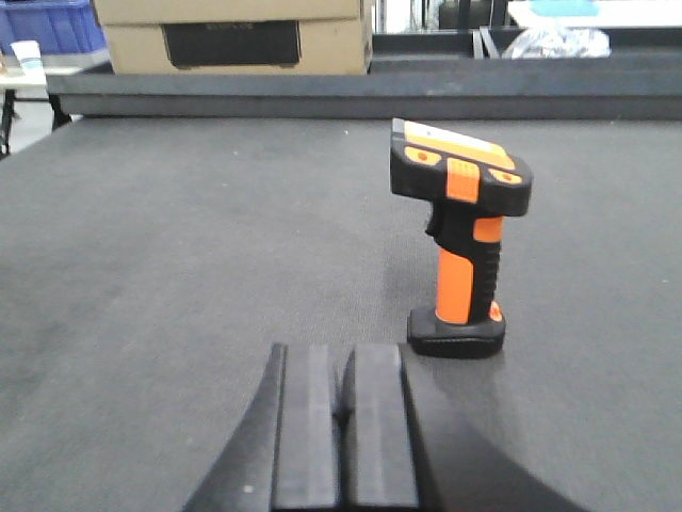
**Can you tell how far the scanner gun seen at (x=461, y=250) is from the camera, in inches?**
15.1 in.

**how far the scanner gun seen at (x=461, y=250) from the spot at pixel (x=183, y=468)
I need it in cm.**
24.1 cm.

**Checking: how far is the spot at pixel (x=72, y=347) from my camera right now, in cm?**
45.8 cm.

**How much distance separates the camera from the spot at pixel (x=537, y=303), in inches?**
19.0 in.

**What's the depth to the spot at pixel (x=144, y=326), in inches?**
18.8 in.

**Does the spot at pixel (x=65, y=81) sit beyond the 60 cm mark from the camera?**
Yes.

